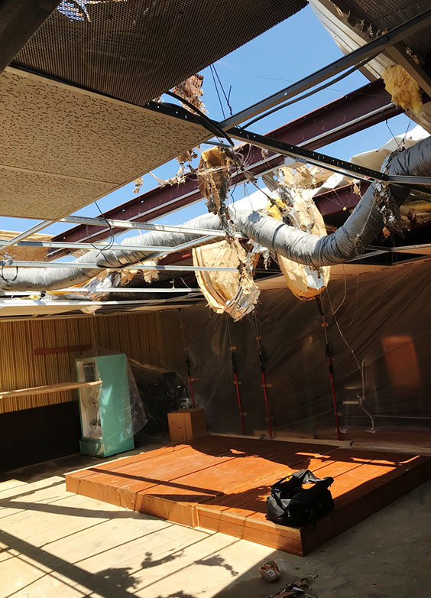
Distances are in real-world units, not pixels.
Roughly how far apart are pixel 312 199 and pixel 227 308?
1318 mm

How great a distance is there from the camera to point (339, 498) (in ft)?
13.7

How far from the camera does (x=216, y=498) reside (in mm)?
4664

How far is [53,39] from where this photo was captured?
117 centimetres

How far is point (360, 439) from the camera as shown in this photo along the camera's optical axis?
624 centimetres

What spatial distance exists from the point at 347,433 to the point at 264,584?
3769mm

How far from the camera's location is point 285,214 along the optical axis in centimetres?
380

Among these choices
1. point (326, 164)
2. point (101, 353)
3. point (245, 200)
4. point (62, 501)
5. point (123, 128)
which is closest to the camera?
point (123, 128)

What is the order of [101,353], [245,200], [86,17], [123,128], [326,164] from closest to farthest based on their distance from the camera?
[86,17]
[123,128]
[326,164]
[245,200]
[101,353]

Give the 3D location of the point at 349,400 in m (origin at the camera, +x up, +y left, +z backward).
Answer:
(-1.47, -1.94, -6.91)

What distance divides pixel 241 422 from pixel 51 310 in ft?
12.6

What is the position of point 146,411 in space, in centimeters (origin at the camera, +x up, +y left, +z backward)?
(-214, 132, -912)

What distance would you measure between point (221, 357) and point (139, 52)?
7639mm

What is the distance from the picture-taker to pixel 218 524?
4.32m

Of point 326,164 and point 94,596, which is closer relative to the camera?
point 326,164

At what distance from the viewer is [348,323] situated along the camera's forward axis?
22.8 ft

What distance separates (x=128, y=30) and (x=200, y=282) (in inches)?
144

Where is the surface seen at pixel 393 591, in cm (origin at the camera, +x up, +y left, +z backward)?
(-184, -112, -300)

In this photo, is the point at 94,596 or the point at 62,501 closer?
the point at 94,596

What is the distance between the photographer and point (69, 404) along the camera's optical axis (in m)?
8.73

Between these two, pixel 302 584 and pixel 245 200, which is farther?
pixel 245 200

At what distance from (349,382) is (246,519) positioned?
3.41 m

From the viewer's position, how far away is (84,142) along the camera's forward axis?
164 cm
